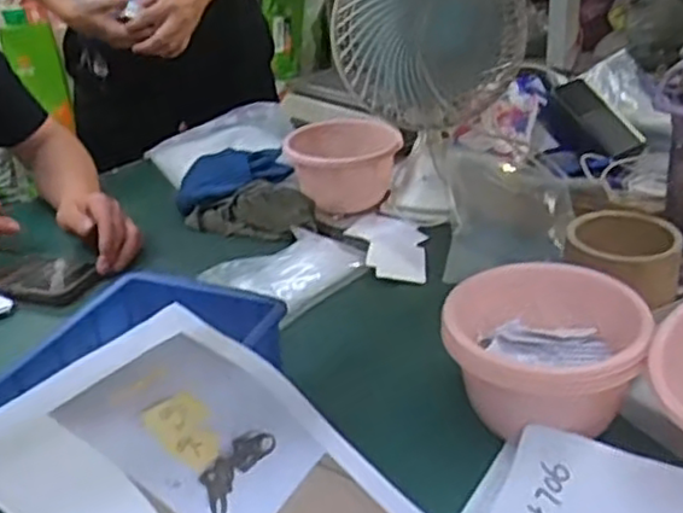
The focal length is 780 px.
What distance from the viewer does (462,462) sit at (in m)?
0.61

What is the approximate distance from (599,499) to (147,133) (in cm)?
113.4

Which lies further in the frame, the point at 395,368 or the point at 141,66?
the point at 141,66

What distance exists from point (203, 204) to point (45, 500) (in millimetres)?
567

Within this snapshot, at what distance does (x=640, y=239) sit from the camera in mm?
738

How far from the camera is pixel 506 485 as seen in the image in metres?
0.58

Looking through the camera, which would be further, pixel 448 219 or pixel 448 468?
pixel 448 219

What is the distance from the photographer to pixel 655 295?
2.298 ft

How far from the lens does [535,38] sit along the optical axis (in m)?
1.17

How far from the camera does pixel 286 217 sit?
0.96 metres

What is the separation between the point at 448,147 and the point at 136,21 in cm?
54.6

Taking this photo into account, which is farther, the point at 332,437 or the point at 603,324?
the point at 603,324

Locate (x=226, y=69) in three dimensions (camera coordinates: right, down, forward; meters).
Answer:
(-0.216, -0.350, 1.450)

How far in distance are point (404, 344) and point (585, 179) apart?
0.30 meters

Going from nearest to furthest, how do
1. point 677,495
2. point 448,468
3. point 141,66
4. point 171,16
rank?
point 677,495 < point 448,468 < point 171,16 < point 141,66

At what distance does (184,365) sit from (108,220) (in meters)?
0.36

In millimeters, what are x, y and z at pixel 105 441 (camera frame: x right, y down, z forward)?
(-163, 127, 541)

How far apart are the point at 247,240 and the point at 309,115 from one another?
340mm

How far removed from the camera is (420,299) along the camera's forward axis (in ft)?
2.68

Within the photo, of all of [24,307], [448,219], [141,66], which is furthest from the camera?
[141,66]

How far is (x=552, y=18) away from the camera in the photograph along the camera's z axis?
1.13 meters

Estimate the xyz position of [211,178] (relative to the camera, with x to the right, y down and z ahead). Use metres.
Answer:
(-0.174, -0.105, 1.041)

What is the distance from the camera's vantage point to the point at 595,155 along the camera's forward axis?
95.2 centimetres
